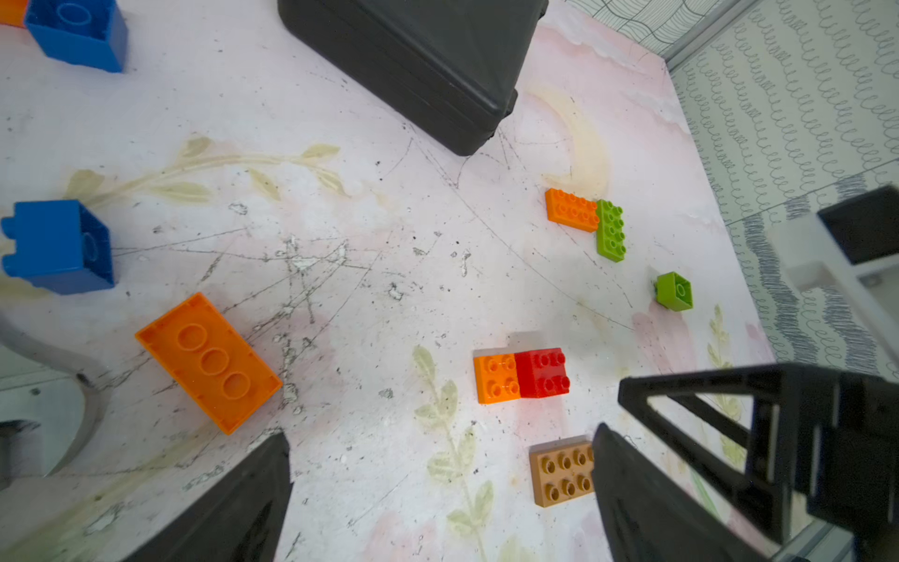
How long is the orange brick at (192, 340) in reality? Maybe 0.063 metres.
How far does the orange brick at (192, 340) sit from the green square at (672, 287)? They're about 0.431 metres apart.
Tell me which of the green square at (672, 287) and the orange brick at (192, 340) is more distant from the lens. The farther one is the green square.
